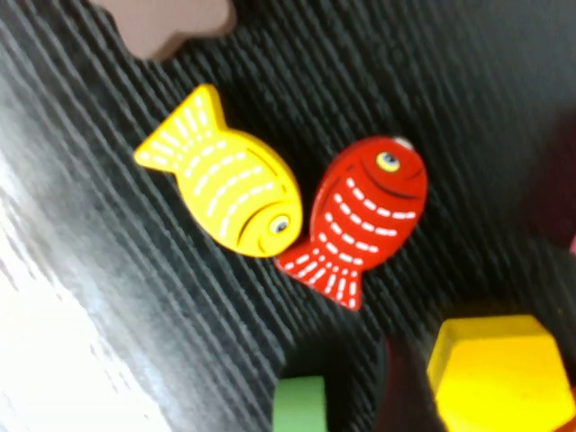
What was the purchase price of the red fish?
The photo cannot show its price.

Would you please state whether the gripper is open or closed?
The state of the gripper cannot be determined, as its jaws are not clearly visible.

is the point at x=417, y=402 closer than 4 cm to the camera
no

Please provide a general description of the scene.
A yellow fish and a red fish, both decorated with white markings, lie next to each other on a dark, ridged surface. Around them are a partly visible brown piece, a green piece and a yellow block with angular sides. Bright glare covers part of the surface on the left.

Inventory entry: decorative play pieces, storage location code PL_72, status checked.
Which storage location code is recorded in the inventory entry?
The recorded storage location code is PL_72.

